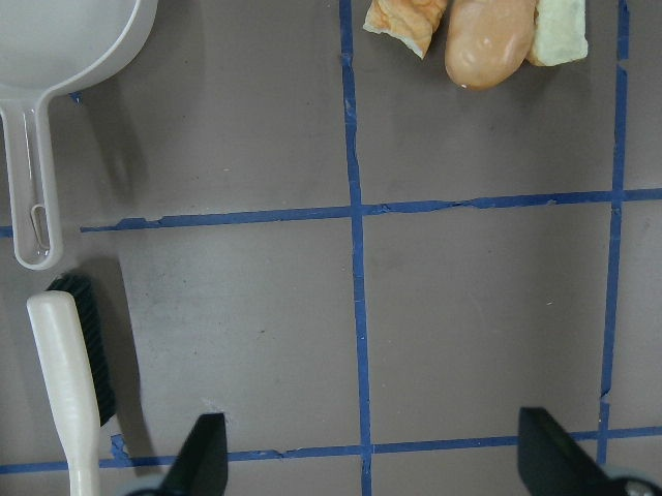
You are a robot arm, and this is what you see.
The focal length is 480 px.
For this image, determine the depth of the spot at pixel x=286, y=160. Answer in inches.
Roughly 16.7 inches.

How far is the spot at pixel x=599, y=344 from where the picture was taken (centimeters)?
I'd say 46.2 centimeters.

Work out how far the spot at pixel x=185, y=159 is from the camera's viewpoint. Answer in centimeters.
42.4 centimeters.

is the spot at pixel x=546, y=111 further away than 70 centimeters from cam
No.

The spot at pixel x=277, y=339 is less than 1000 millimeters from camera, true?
Yes.

